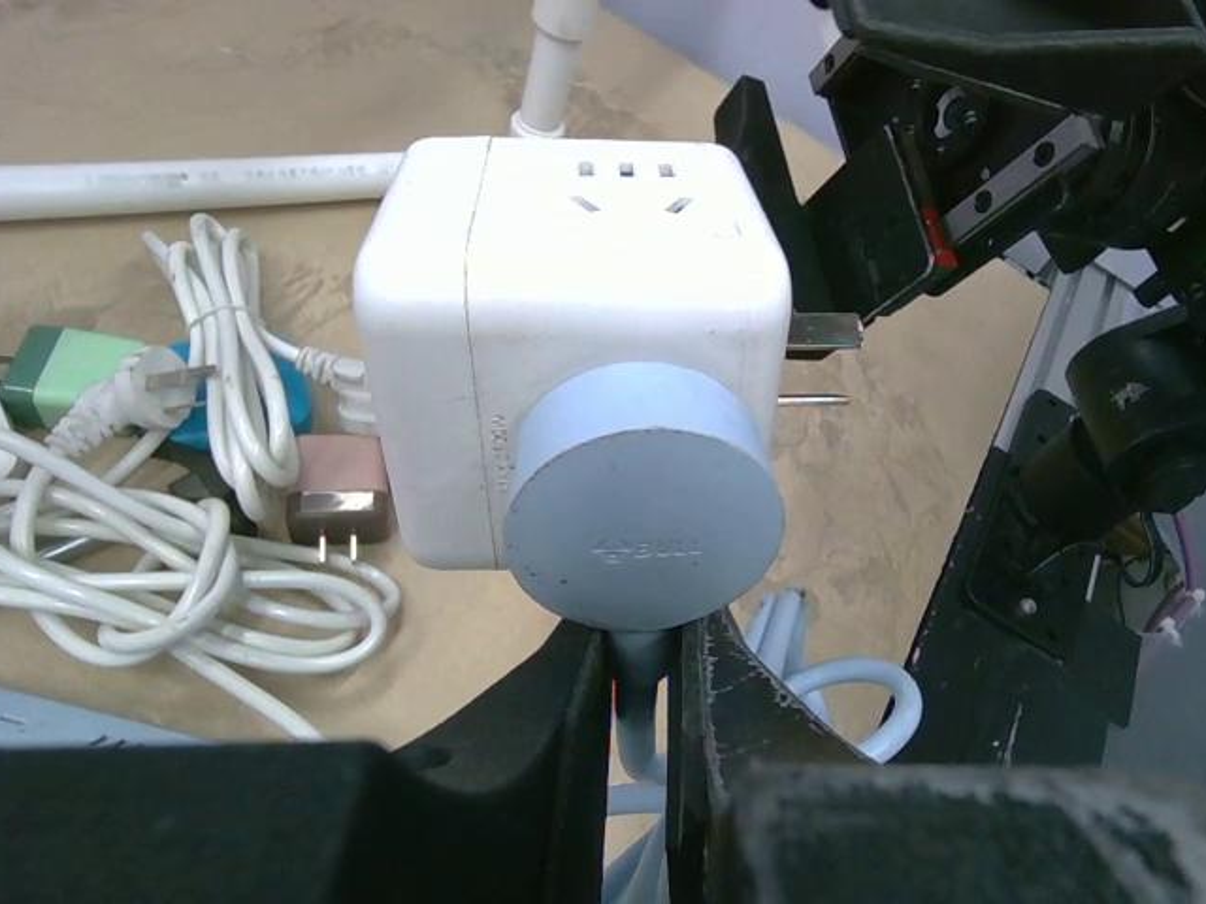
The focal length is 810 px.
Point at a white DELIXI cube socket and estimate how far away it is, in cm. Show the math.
Location: (568, 255)
Endpoints: (366, 353), (784, 353)
Apparent size = 784 - 366 = 418 px
Actual size: about 5.2 cm
Distance = focal length * actual size / apparent size = 810 * 5.2 / 418 = 10.1 cm
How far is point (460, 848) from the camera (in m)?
0.045
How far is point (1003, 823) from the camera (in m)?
0.033
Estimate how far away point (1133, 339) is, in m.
0.407
